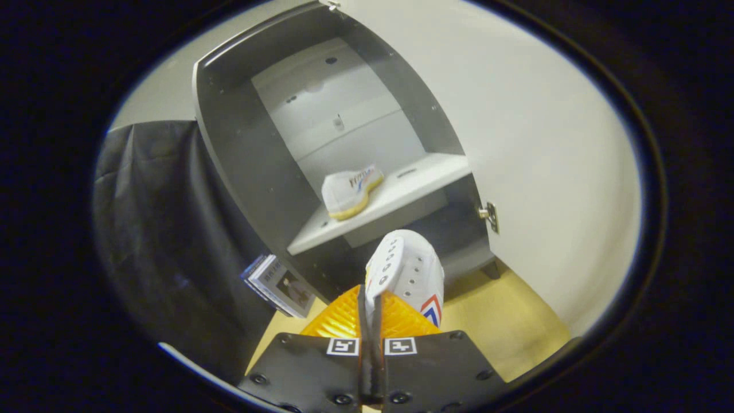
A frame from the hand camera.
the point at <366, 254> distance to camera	53.6 centimetres
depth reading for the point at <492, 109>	12.9 centimetres
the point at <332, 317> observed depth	9.7 centimetres
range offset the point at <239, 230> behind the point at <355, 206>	51.0 centimetres
